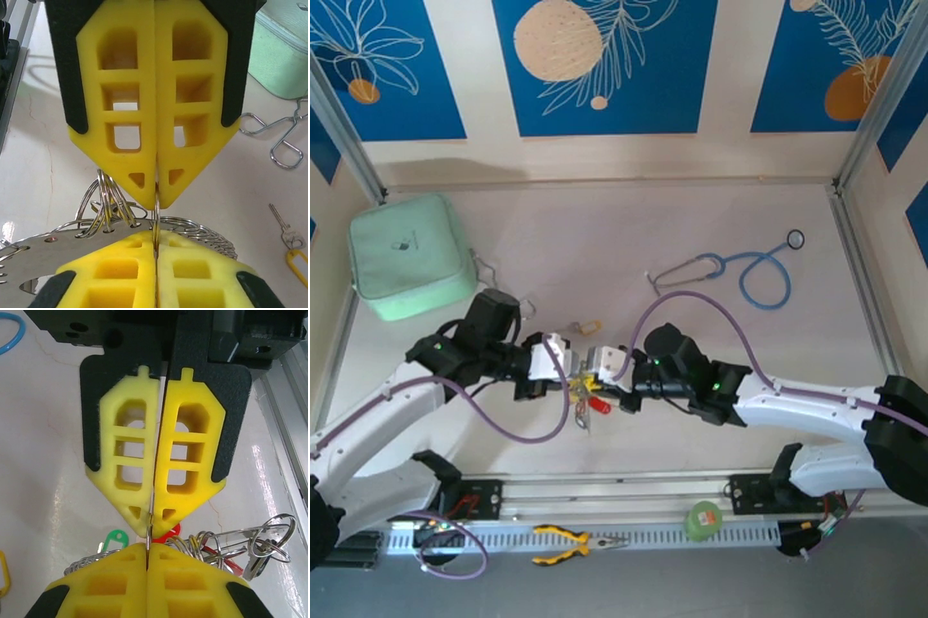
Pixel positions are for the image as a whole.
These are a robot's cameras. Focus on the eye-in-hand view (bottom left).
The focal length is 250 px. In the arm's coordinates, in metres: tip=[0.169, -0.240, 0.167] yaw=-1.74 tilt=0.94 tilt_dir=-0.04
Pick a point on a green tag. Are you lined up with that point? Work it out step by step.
Green tag: at (113, 539)
Where the gripper would land if lowered vertically: (178, 578)
Offset right in the picture ≈ -0.062 m
Offset up in the picture ≈ 0.036 m
Picture right, in the arm's axes = (cos(yaw), sin(yaw)) = (cos(-1.74), sin(-1.74)) = (-0.168, -0.986)
Picture up, in the arm's axes = (-sin(yaw), cos(yaw)) = (0.986, -0.168)
Move = offset right × picture right + offset up × picture up = -0.062 × (-0.168, -0.986) + 0.036 × (0.986, -0.168) = (0.046, 0.055) m
New position = tip + move = (0.169, -0.240) + (0.046, 0.055) = (0.215, -0.185) m
Distance to move = √(0.046² + 0.055²) = 0.072 m
Lined up (within 0.02 m)? 0.072 ≥ 0.02, so no
